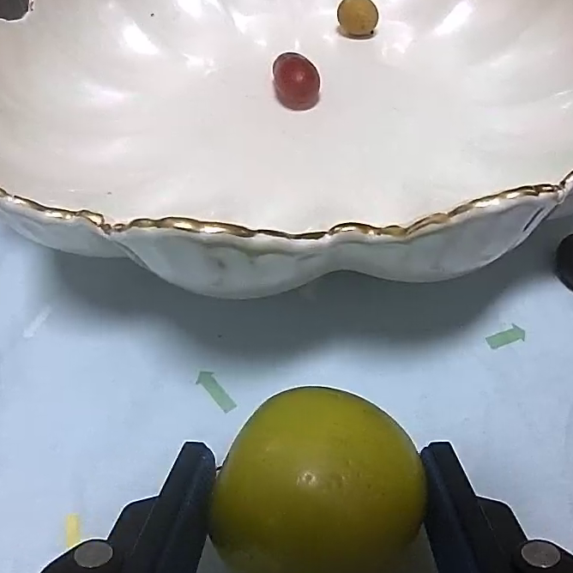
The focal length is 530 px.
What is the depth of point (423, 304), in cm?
16.4
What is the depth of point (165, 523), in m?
0.08
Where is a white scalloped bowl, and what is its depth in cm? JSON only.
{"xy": [494, 141], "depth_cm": 19.6}
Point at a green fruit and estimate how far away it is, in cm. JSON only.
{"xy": [318, 502], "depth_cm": 8.9}
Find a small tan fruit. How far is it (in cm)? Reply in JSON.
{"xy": [357, 15], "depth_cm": 23.6}
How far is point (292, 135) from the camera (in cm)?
20.3
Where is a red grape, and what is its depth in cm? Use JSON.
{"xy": [297, 79], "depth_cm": 20.4}
